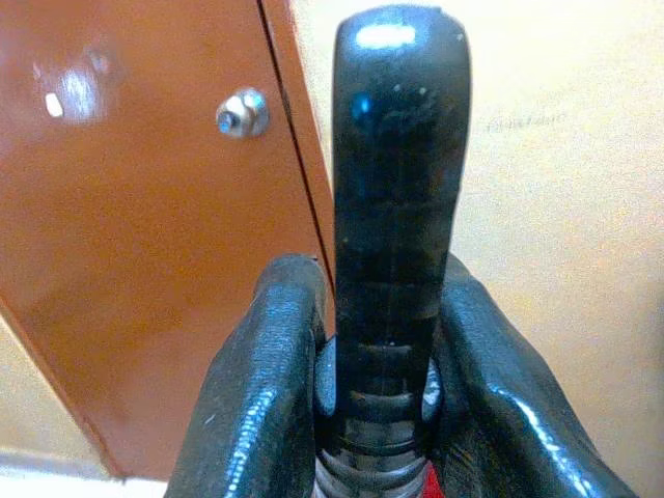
Depth reading at the spot at [313, 403]? [cm]
Answer: 6.9 cm
How far does the camera sit from the spot at [538, 50]? [cm]
Answer: 43.4 cm
Does the spot at [122, 94] lie beyond 37 cm of the camera? Return a boolean.
Answer: true
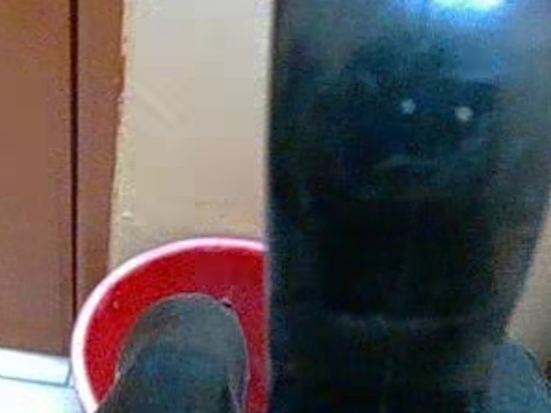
Depth reading at the spot at [154, 75]? [cm]
Answer: 59.9 cm
How far does the camera sit from the spot at [106, 154]? [cm]
Answer: 66.0 cm
Does the spot at [0, 58] lie beyond 30 cm of the camera? Return a boolean.
Answer: true
